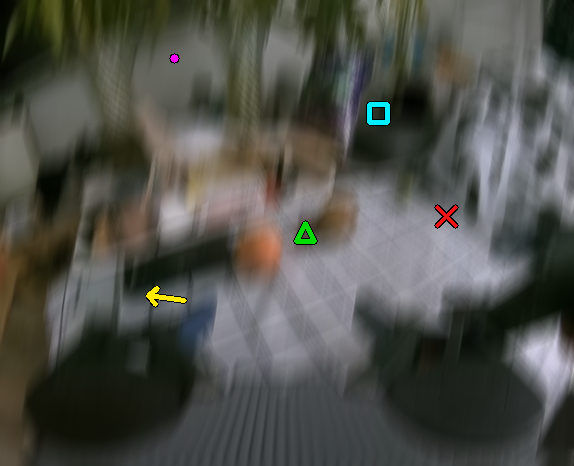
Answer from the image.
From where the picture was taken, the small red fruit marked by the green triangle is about 12.9 inches away.
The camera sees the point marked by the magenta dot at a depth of 27.4 inches.
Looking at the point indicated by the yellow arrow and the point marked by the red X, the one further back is the point marked by the red X.
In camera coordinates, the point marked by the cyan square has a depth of 22.5 inches.
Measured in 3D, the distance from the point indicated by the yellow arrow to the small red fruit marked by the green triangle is 8.0 inches.
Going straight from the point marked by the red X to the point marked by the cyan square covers 13.5 inches.
